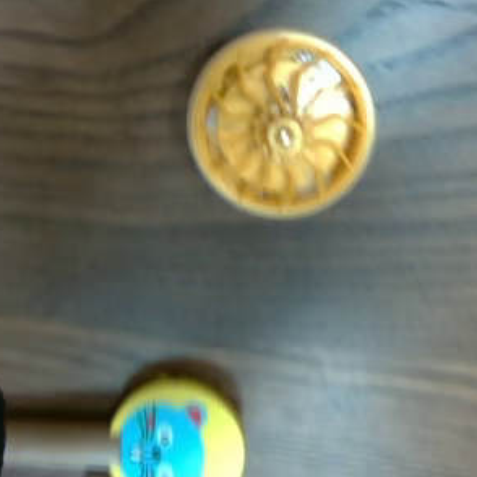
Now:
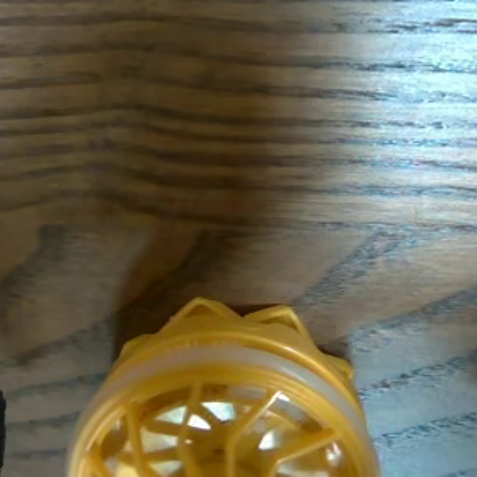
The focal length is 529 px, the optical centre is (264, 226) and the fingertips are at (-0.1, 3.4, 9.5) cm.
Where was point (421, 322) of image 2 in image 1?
[405, 65]
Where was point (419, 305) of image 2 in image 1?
[405, 54]
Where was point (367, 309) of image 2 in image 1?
[374, 52]
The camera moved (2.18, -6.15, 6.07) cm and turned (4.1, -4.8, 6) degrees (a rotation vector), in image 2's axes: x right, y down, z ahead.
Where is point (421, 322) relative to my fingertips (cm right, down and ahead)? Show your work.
Same point in image 1: (405, 65)
Lens distortion: small
With the camera's turn undone = (405, 65) rotated by (-4.1, 4.8, -6) degrees = (434, 86)
Shift in y = 86 - 322 = -236 px
Pixels from centre = 86 - 226 = -140 px
Depth = (focal length · move down - pixels from centre · move ahead) / shift = (529 · (-6.15) - (-140) · 6.07) / (-236) = (-3253.35 - (-849.8)) / (-236) = -2403.55 / (-236) = 10.2 cm
Right of the camera = (x - centre x) · depth / focal length = (421 - 264) · 10.2 / 529 = 3.0 cm
Down from the camera = (y - centre y) · depth / focal length = (322 - 226) · 10.2 / 529 = 1.9 cm
From the fingertips = (right, down, depth) - fingertips = (3.0, 1.9, 10.2) - (-0.1, 3.4, 9.5) = (3.1, -1.5, 0.7) cm
Is that point where the fingertips would close? maybe
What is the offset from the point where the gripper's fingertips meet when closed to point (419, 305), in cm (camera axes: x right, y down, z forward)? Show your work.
Same point in image 1: (405, 54)
Lens distortion: small
With the camera's turn undone = (405, 54) rotated by (-4.1, 4.8, -6) degrees = (433, 75)
Shift in y = 75 - 305 = -230 px
Pixels from centre = 75 - 226 = -151 px
Depth = (focal length · move down - pixels from centre · move ahead) / shift = (529 · (-6.15) - (-151) · 6.07) / (-230) = (-3253.35 - (-916.57)) / (-230) = -2336.78 / (-230) = 10.2 cm
Right of the camera = (x - centre x) · depth / focal length = (419 - 264) · 10.2 / 529 = 3.0 cm
Down from the camera = (y - centre y) · depth / focal length = (305 - 226) · 10.2 / 529 = 1.5 cm
From the fingertips = (right, down, depth) - fingertips = (3.0, 1.5, 10.2) - (-0.1, 3.4, 9.5) = (3.1, -1.9, 0.7) cm
Is that point where the fingertips would close? maybe
